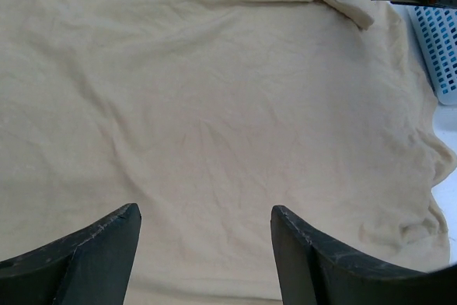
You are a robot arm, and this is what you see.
What's the distance from the claw tips to the cloth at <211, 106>? No need to be exact. Answer in a sentence. The cloth is located 19 cm from the end effector's fingertips.
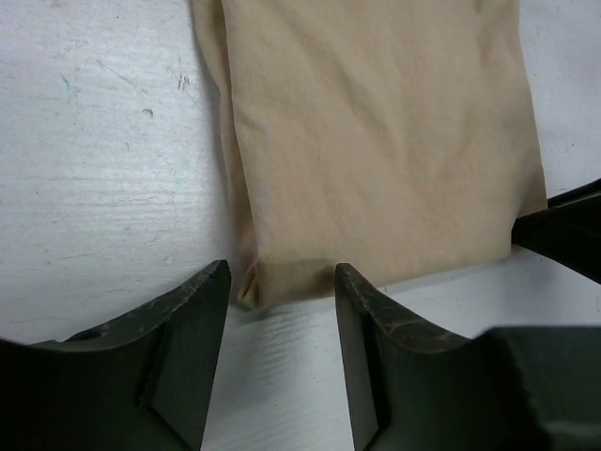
What's the distance from the claw tips to the cloth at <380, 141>? No need to be exact. Answer in a sentence. The cloth is located 8 cm from the end effector's fingertips.
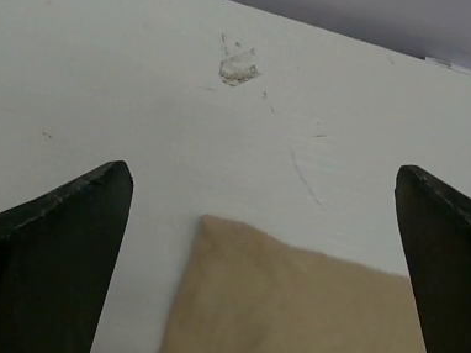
What's the distance from the claw tips to the cloth at <280, 328>? No need to be exact. Answer in a sentence. The cloth at <280, 328> is located 15 cm from the end effector's fingertips.
